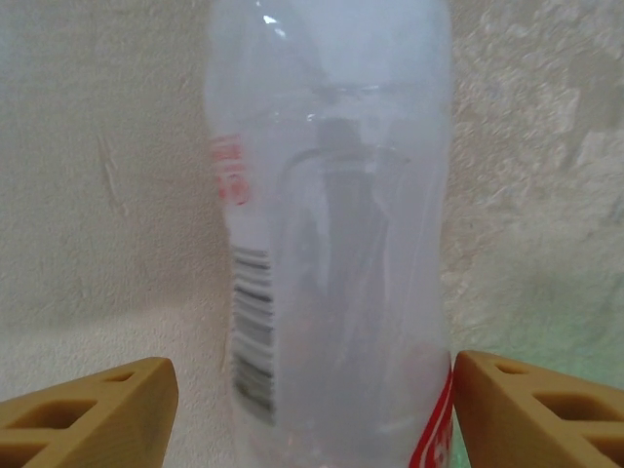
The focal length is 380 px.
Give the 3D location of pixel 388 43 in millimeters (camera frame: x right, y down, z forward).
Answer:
(26, -62, 123)

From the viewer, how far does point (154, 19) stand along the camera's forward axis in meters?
0.115

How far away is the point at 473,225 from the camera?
0.429ft

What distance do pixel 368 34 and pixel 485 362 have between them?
102mm

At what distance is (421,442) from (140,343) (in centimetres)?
8.6

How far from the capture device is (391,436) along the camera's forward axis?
7.2 centimetres

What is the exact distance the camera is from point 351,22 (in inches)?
4.78

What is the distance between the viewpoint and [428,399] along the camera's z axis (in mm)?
76

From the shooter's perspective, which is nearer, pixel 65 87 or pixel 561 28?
pixel 65 87

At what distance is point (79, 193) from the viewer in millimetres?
113

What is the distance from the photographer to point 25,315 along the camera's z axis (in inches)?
4.44

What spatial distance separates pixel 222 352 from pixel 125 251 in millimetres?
44

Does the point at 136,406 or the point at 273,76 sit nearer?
the point at 136,406

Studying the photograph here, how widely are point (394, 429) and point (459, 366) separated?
25 mm

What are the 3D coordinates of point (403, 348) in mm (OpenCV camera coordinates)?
(18, 23, 73)

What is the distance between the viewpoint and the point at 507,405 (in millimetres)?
67

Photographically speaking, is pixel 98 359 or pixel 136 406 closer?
pixel 136 406
